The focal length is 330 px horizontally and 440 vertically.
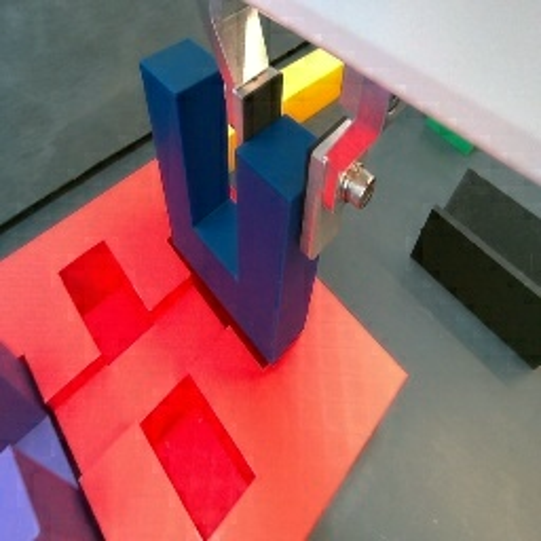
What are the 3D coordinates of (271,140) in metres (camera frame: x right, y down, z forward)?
(0.003, -0.041, 0.136)

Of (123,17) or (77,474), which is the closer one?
(77,474)

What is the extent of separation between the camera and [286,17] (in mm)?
82

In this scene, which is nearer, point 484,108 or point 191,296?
point 484,108

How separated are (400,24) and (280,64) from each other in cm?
44.2

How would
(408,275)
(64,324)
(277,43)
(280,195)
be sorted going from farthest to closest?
(277,43)
(408,275)
(64,324)
(280,195)

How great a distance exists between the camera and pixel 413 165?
14.87 inches

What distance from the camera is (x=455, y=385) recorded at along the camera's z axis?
0.259 meters

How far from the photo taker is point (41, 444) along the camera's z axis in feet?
0.604

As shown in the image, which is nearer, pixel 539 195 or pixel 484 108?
pixel 484 108

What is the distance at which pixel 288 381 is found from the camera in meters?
0.198

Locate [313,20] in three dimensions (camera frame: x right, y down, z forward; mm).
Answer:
(12, -45, 77)

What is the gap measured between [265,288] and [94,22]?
0.317 meters

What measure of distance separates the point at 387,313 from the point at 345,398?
11.2cm

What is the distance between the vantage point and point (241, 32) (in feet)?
0.403

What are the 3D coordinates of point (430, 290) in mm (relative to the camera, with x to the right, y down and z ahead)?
(151, 12, 299)

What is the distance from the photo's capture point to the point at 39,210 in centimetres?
32.2

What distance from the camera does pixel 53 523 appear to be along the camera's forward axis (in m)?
0.125

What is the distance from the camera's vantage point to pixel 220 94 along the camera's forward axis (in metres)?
0.168

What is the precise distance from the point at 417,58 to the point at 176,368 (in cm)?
18.4

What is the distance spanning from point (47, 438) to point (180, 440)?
7.8cm

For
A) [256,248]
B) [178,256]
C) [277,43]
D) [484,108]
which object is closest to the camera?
[484,108]

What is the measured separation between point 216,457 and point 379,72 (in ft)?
0.664
